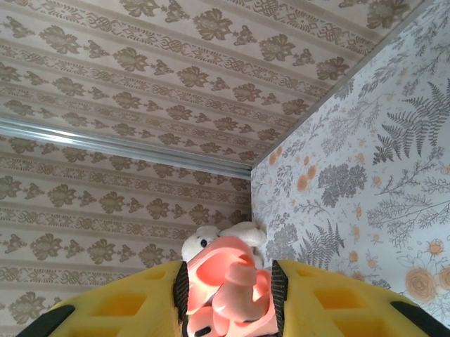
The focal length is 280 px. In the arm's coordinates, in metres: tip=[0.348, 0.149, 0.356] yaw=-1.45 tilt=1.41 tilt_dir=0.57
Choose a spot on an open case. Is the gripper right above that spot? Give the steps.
Open case: pixel (228, 288)
Going straight down, the gripper lands: right of the image
Offset right in the image ≈ -0.023 m
Offset up in the image ≈ 0.002 m
Image right, in the arm's axes = (cos(yaw), sin(yaw)) = (cos(-1.45), sin(-1.45)) = (0.121, -0.993)
Image up, in the arm's axes = (-sin(yaw), cos(yaw)) = (0.993, 0.121)
Move = offset right × image right + offset up × image up = -0.023 × (0.121, -0.993) + 0.002 × (0.993, 0.121) = (-0.001, 0.023) m
Goal = tip + move = (0.348, 0.149) + (-0.001, 0.023) = (0.347, 0.172) m
Distance to move = √((-0.001)² + 0.023²) = 0.023 m
Lined up (within 0.02 m)? 0.023 ≥ 0.02, so no
